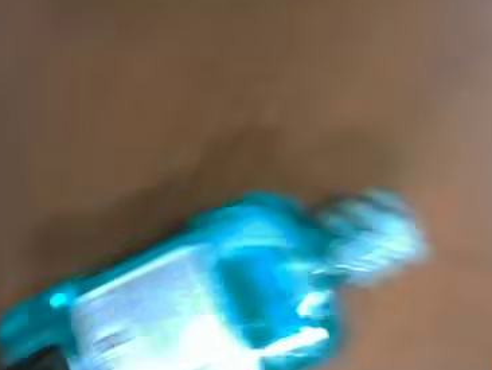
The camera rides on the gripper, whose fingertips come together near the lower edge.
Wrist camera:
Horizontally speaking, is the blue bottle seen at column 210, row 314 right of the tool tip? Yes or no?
No
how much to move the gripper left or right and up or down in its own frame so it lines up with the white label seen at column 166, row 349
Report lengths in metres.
0.047 m left, 0.052 m down
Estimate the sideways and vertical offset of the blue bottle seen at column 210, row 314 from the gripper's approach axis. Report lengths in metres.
0.029 m left, 0.038 m down
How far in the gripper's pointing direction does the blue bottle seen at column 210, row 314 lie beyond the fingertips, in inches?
2.5 in
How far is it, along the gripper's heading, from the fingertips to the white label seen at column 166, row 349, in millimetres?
60 mm
